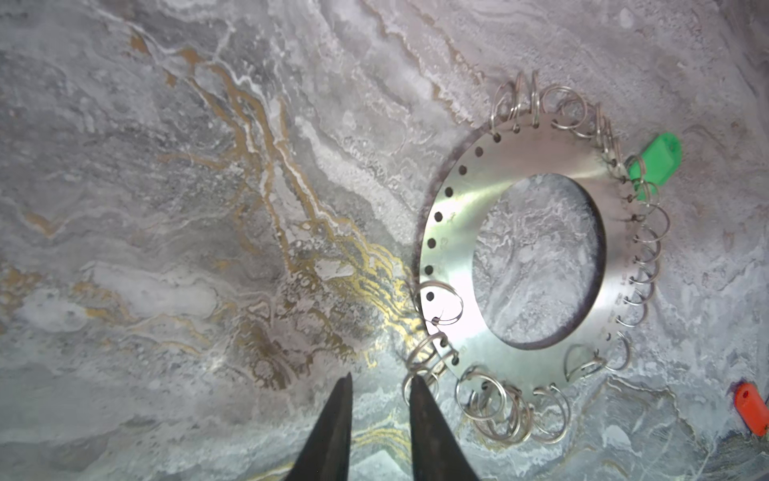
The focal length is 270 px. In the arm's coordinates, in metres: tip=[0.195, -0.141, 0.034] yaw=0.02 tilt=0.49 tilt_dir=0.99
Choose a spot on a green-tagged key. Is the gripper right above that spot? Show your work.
Green-tagged key: at (661, 156)
Going straight down, the gripper lands at: (361, 354)
Offset right in the image: about 0.184 m
Offset up in the image: about 0.090 m
Image right, in the arm's axes = (cos(yaw), sin(yaw)) = (cos(0.02), sin(0.02)) = (1.000, 0.020)
Image up, in the arm's axes = (-sin(yaw), cos(yaw)) = (-0.020, 1.000)
Move = offset right * image right + offset up * image up = 0.184 * (1.000, 0.020) + 0.090 * (-0.020, 1.000) = (0.182, 0.094) m
Goal = tip + move = (0.195, -0.141) + (0.182, 0.094) = (0.377, -0.047) m
Distance to move = sqrt(0.182^2 + 0.094^2) = 0.205 m
Lined up (within 0.02 m)? 0.205 >= 0.02, so no
